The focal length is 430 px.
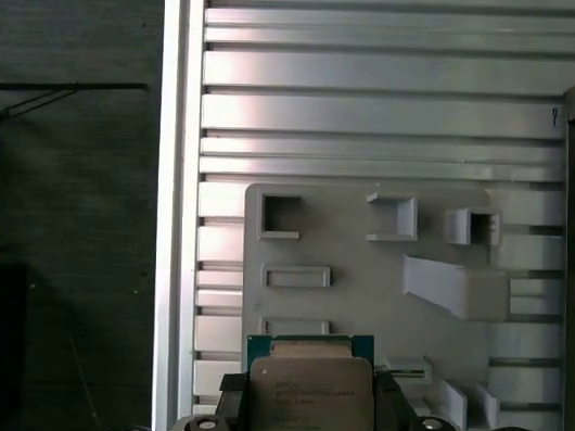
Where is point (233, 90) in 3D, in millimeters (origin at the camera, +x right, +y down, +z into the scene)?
(-49, -114, 394)

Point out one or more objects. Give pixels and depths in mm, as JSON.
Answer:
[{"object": "cpu", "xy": [310, 406], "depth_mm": 148}, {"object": "grey fixture tray", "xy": [352, 251], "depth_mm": 379}]

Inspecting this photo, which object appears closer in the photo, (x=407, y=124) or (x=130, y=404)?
(x=407, y=124)

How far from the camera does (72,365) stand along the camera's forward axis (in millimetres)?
1207

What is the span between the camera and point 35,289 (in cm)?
121.5

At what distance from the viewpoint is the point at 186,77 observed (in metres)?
0.397

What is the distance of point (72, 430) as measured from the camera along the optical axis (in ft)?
3.952

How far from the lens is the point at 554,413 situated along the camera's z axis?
382 mm

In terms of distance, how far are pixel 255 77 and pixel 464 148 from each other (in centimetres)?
20.0

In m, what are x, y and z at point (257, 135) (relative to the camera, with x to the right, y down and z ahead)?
(-0.027, -0.073, 0.393)

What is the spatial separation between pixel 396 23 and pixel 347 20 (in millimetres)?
45

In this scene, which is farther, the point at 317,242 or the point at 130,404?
the point at 130,404

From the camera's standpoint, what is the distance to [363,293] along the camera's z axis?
0.378 m

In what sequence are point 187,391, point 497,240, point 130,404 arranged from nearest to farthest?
point 497,240, point 187,391, point 130,404

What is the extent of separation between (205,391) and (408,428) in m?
0.305

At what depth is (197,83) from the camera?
1.284ft

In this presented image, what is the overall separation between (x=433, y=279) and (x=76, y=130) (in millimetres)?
1213

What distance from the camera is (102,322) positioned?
3.980 feet
